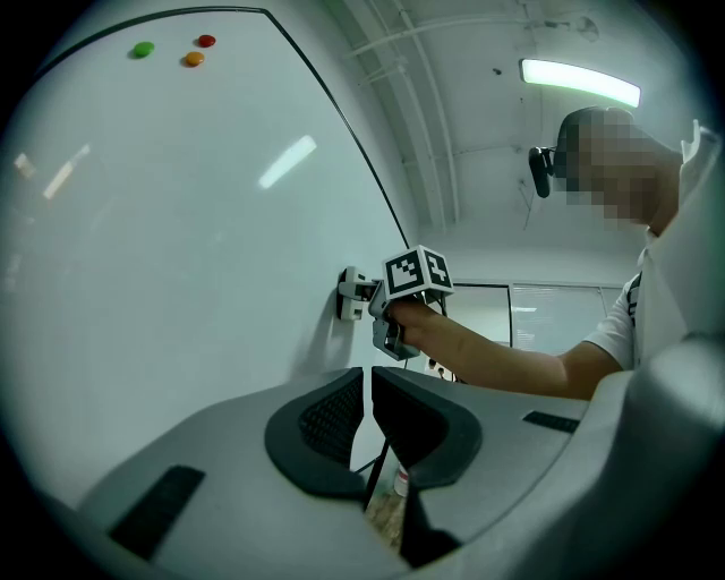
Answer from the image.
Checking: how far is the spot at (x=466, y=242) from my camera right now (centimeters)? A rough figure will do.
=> 236
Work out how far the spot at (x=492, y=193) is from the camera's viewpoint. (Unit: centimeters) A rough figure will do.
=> 197
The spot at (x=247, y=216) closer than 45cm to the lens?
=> yes
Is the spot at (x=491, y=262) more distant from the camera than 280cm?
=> no
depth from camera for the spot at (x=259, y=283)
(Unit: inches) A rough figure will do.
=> 8
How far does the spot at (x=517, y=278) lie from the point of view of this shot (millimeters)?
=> 1841
